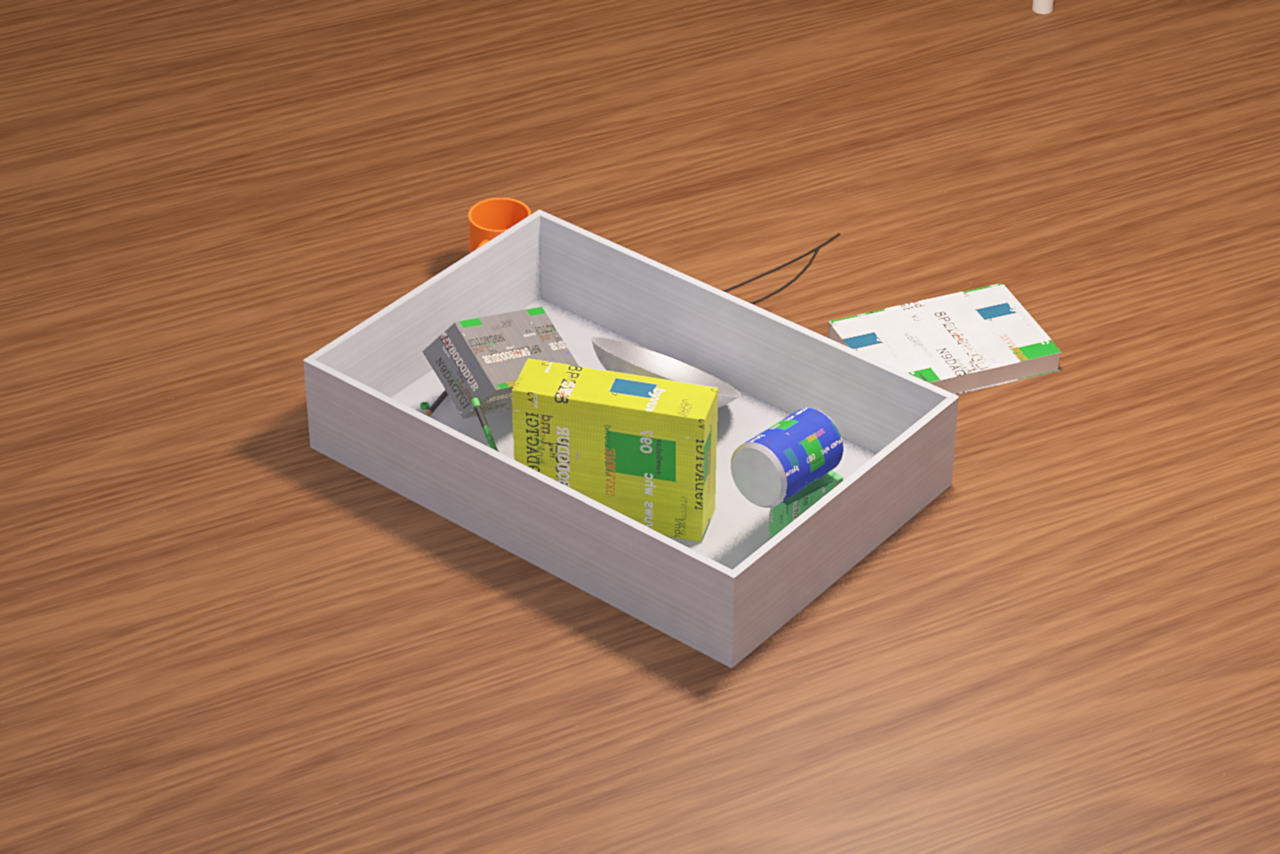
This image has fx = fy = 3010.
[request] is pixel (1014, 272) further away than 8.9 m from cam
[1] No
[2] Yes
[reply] 1
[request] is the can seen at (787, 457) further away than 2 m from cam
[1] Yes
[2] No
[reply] 1
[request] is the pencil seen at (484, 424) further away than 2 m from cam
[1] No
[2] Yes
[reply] 2
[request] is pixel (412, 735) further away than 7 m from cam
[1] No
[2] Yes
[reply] 1
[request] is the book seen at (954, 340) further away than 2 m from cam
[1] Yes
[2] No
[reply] 1
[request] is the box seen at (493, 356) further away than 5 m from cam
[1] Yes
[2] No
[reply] 2
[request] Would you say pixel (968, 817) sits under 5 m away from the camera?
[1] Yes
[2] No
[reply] 1
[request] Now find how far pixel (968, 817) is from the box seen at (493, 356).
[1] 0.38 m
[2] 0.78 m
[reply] 2
